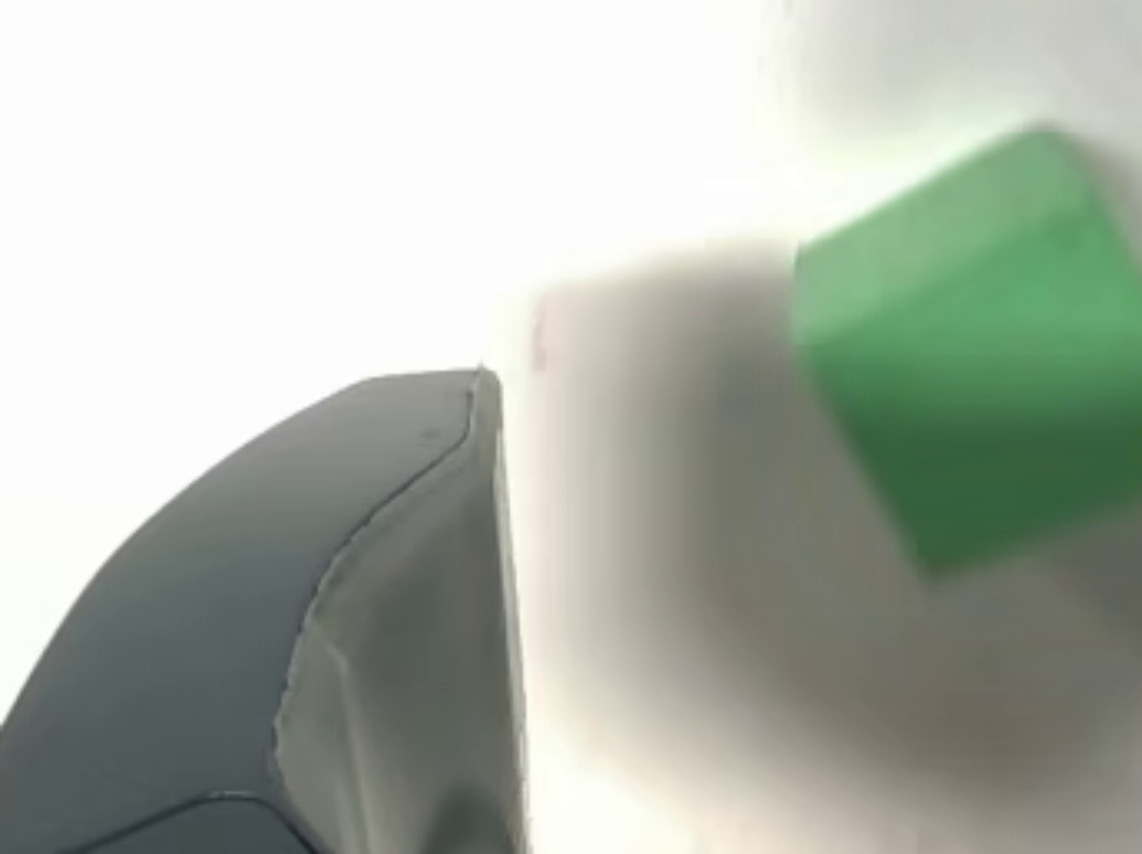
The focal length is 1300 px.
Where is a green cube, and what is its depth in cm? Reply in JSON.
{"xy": [991, 352], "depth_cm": 16.1}
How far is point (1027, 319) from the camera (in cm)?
15.8
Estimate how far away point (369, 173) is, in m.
0.206
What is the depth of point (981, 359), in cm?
16.1
